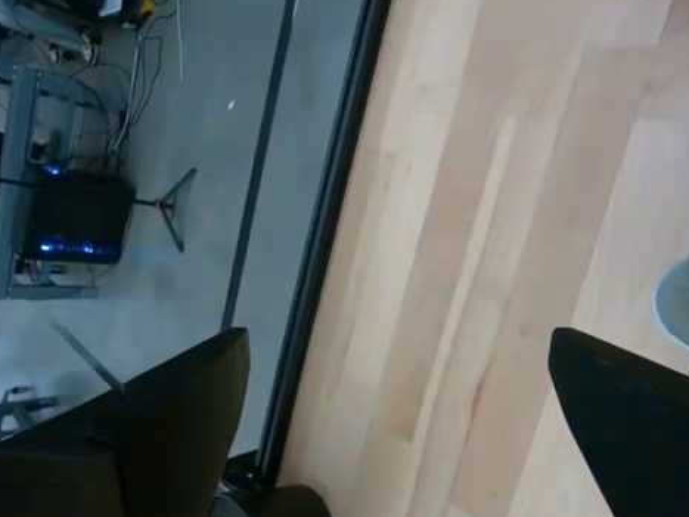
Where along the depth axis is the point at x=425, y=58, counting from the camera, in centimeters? ~43.3 centimeters
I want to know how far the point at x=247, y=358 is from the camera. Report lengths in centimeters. ~10.8 centimeters
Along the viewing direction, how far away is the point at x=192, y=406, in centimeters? ~7.9 centimeters
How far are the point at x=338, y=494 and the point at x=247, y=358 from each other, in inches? ~16.4 inches
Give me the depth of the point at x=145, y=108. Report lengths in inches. ~103.4 inches
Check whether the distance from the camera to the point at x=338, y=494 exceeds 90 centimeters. nope
